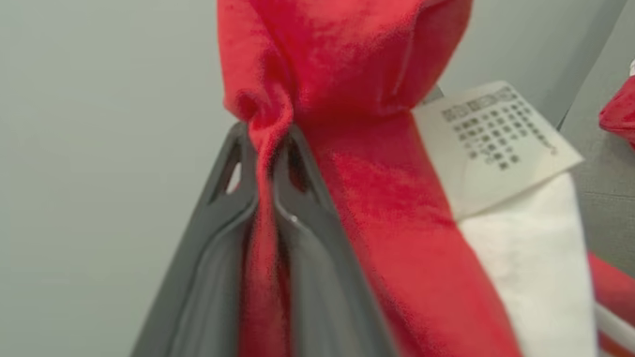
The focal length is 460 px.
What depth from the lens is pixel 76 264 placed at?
44.5 cm

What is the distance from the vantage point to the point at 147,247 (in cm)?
49.5

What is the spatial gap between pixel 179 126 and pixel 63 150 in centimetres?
12.8

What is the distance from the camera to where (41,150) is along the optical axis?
407mm

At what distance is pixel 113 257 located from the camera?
470mm

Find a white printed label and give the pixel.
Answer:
(494, 142)

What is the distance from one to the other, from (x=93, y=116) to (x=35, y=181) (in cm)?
8.2

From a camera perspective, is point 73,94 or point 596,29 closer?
point 73,94

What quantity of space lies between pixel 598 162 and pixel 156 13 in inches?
19.71

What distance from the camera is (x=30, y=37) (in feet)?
1.267

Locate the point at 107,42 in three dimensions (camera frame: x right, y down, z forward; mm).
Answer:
(-214, -137, 435)

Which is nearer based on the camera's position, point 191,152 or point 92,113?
point 92,113

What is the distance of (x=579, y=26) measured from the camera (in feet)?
3.314

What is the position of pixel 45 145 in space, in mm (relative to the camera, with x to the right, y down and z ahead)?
(-258, -29, 409)

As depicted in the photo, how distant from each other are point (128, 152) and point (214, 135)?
0.346ft

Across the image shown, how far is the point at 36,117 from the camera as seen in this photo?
40.0 centimetres

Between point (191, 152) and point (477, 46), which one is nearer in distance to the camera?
point (191, 152)

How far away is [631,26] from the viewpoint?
2.118 ft
